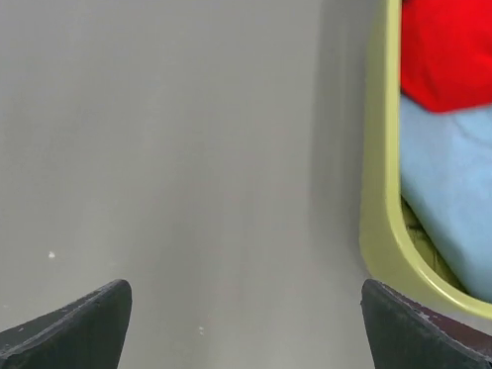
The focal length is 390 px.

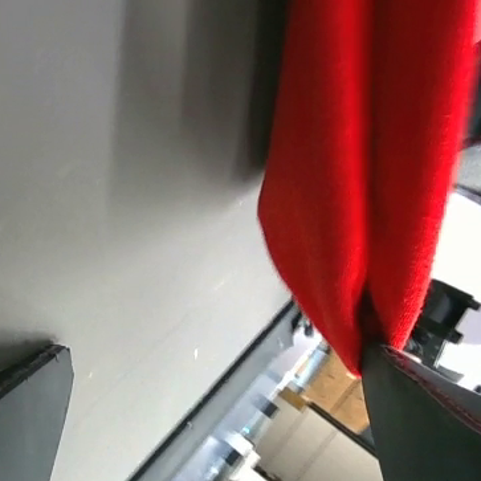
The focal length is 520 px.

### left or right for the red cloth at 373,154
right

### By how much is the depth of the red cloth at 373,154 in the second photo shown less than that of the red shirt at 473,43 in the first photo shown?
0.214 m

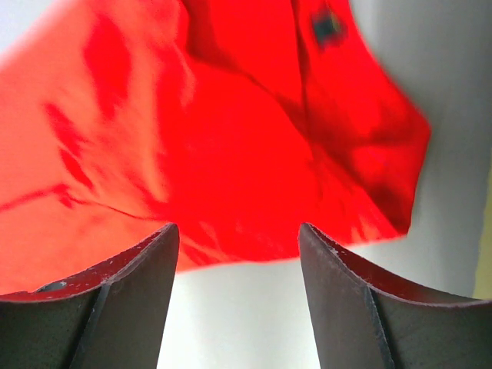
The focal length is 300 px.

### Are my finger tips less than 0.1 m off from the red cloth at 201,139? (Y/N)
Y

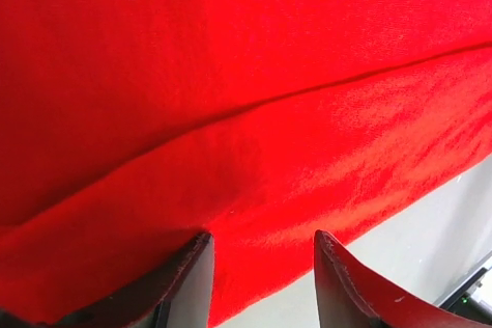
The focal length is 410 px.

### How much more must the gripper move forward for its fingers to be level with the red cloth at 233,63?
0.017 m

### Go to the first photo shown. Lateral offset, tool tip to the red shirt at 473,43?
right: 0.200 m

